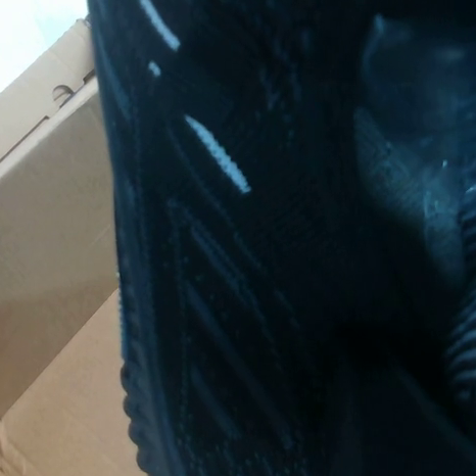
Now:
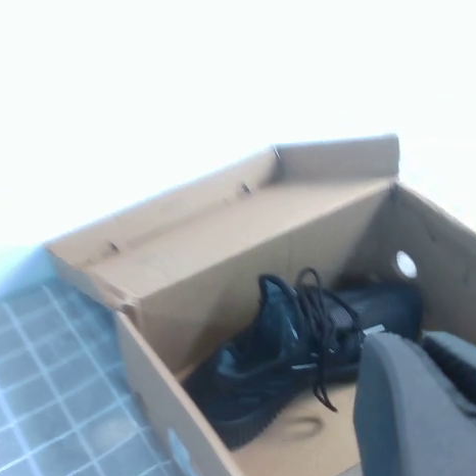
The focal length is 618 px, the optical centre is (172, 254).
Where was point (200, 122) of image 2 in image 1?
out of view
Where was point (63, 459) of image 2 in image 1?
out of view
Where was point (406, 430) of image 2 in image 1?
on the gripper
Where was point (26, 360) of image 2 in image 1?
out of view
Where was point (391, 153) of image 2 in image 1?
out of view
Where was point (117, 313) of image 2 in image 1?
out of view
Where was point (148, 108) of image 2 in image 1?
out of view
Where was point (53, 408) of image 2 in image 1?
out of view
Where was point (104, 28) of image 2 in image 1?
out of view
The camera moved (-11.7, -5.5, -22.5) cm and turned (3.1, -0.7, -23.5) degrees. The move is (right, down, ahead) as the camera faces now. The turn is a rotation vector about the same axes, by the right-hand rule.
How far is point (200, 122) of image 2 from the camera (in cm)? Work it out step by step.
In image 1: out of view, so can't triangulate
Depth ≈ 70.1 cm
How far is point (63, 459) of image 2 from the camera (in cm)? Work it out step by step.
In image 1: out of view, so can't triangulate
Depth ≈ 57.4 cm
